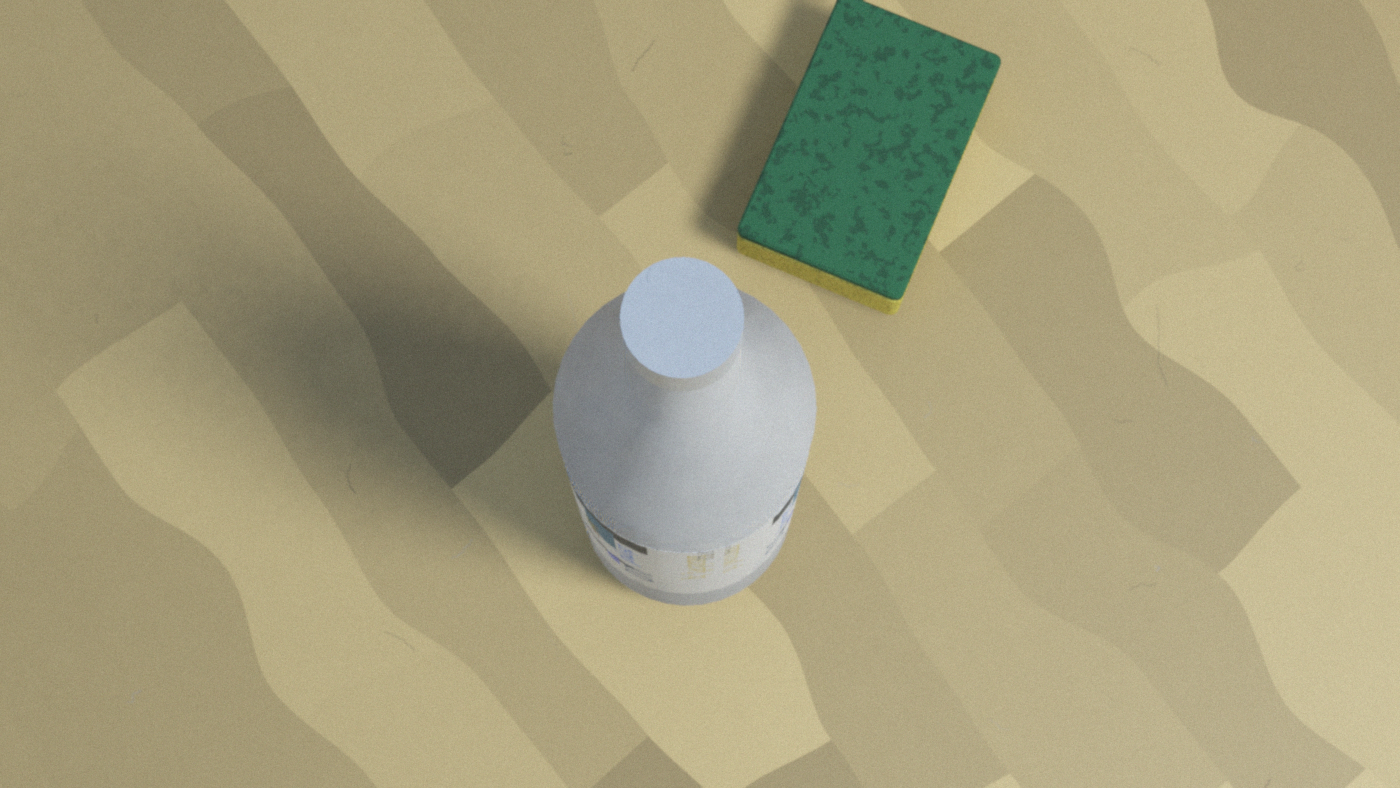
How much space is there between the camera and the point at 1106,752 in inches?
34.16

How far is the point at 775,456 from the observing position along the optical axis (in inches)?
26.89

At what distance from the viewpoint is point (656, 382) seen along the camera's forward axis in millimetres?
599

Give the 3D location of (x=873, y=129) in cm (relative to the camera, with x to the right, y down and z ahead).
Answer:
(6.3, -9.5, 88.0)

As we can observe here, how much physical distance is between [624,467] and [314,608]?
0.793 feet

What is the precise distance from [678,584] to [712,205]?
0.537ft

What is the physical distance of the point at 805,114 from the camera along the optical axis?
881 mm

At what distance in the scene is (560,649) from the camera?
2.869ft

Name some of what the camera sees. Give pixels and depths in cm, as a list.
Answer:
- bottle (685, 432): 65.0 cm

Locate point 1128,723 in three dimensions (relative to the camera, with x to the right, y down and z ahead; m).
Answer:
(0.153, 0.118, 0.870)

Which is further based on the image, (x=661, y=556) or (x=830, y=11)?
(x=830, y=11)

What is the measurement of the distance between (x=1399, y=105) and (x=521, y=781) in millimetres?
411

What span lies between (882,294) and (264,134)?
0.239 m

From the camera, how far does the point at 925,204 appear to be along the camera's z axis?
0.875 metres

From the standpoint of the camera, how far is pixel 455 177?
90.8cm

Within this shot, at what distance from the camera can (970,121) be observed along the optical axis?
0.881 metres

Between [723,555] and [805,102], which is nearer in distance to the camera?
[723,555]
